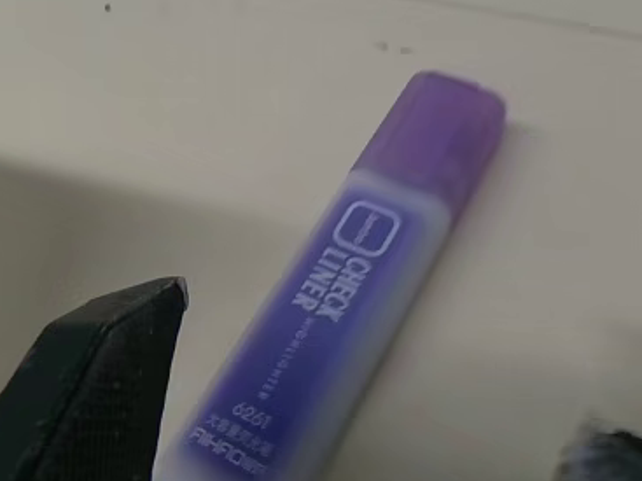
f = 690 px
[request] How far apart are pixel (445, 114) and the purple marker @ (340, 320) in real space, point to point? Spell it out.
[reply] six centimetres
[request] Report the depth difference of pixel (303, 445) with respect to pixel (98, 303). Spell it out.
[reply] four centimetres
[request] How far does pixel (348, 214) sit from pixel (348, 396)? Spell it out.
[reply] four centimetres
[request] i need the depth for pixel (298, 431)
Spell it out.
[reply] thirteen centimetres
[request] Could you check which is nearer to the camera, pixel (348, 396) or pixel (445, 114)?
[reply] pixel (348, 396)
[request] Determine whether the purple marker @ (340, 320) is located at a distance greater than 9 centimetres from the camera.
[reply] yes
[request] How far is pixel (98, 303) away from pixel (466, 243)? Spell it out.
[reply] ten centimetres
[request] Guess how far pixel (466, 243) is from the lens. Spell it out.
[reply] seventeen centimetres
